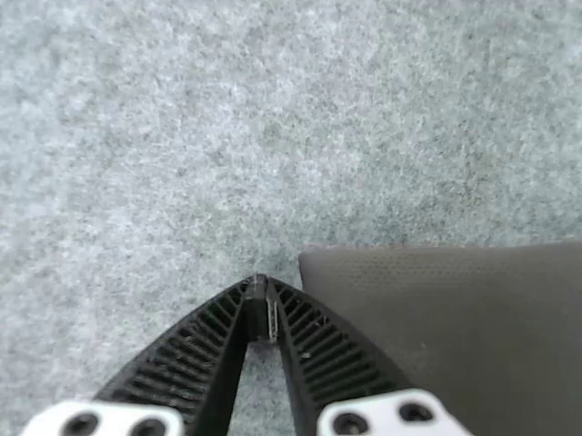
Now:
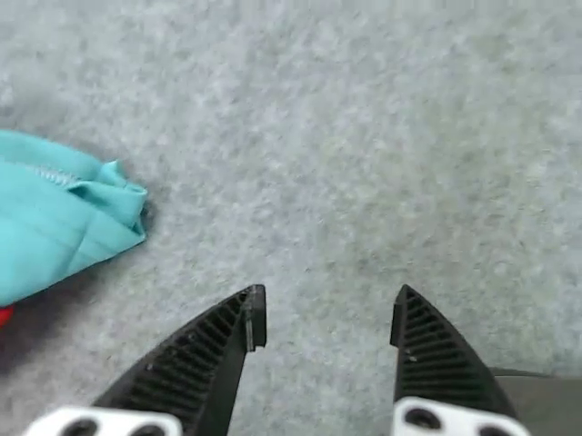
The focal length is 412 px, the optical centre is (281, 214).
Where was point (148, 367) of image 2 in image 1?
on the gripper
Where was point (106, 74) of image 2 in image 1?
out of view
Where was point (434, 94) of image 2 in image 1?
out of view
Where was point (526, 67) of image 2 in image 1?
out of view
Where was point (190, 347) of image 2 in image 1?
on the gripper
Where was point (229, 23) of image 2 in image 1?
out of view
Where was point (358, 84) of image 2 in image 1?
out of view
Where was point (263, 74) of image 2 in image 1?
out of view
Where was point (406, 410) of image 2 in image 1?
on the gripper
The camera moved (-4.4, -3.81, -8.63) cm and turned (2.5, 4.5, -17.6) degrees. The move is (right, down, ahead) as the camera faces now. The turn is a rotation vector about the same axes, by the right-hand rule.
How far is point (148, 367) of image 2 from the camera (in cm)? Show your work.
Same point in image 1: it moves with the camera, so can't triangulate
Depth ≈ 8.8 cm
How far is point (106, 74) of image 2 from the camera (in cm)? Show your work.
Same point in image 1: out of view, so can't triangulate
Depth ≈ 19.0 cm
